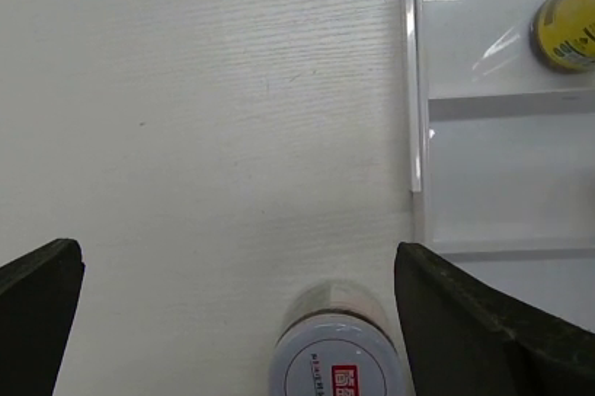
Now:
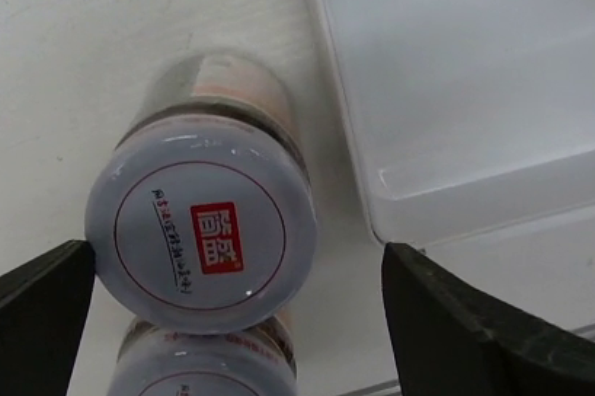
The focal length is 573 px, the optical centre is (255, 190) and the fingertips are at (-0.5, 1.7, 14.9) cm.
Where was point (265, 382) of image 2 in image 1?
out of view
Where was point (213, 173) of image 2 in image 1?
[346, 347]
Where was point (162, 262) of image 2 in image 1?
out of view
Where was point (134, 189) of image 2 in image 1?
[300, 353]
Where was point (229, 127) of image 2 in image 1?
[356, 322]
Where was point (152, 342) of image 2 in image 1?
out of view
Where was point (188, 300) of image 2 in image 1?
out of view
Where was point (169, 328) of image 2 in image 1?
out of view
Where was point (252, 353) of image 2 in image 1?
out of view
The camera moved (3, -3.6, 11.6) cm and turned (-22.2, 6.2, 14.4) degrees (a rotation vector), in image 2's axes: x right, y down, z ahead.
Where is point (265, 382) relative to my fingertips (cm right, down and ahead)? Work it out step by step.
In image 1: out of view, so can't triangulate
Depth ~ 16.8 cm
Right of the camera = (x - centre x) * depth / focal length = (265 - 255) * 16.8 / 573 = 0.3 cm
Down from the camera = (y - centre y) * depth / focal length = (382 - 190) * 16.8 / 573 = 5.6 cm
Offset = (right, down, depth) - fingertips = (0.3, 5.6, 16.8) - (-0.5, 1.7, 14.9) = (0.8, 3.9, 1.9) cm
Between the fingers? no
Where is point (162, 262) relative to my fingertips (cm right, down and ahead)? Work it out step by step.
In image 1: out of view, so can't triangulate
Depth ~ 15.0 cm
Right of the camera = (x - centre x) * depth / focal length = (162 - 255) * 15.0 / 573 = -2.4 cm
Down from the camera = (y - centre y) * depth / focal length = (262 - 190) * 15.0 / 573 = 1.9 cm
Offset = (right, down, depth) - fingertips = (-2.4, 1.9, 15.0) - (-0.5, 1.7, 14.9) = (-1.9, 0.2, 0.1) cm
Between the fingers? yes
